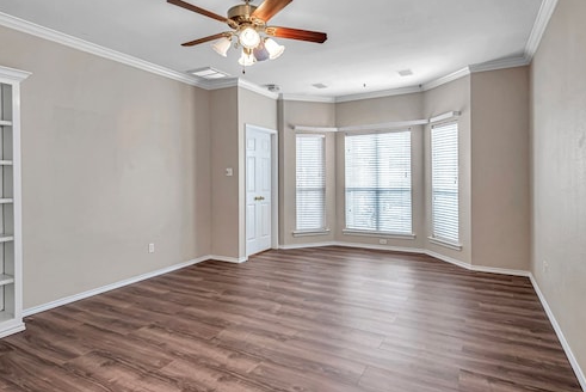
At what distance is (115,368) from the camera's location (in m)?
2.66

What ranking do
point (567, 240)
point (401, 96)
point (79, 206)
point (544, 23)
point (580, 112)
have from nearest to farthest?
point (580, 112), point (567, 240), point (544, 23), point (79, 206), point (401, 96)

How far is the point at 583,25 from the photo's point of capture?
2088 millimetres

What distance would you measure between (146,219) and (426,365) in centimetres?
380

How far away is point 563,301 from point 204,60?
456cm

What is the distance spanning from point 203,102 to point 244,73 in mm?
948

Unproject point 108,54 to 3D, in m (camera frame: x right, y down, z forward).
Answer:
(-2.21, -1.70, 4.16)

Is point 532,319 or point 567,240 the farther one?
point 532,319

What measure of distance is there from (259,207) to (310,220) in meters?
1.09

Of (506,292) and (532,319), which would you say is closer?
(532,319)

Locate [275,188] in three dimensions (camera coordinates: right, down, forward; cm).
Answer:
(-32, -16, 648)

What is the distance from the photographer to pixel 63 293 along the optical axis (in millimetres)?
3912

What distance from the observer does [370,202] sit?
6.50 m

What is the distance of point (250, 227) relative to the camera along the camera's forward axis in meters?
6.00

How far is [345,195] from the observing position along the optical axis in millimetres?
6715

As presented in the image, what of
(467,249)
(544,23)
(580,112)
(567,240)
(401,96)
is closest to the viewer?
(580,112)

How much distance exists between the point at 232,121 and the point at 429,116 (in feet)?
10.7

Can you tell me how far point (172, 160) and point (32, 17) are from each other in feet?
7.62

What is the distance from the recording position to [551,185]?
307 centimetres

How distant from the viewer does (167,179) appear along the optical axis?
5.10 metres

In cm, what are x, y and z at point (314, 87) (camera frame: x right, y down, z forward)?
(38, -186, 588)

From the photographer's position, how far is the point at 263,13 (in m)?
2.59
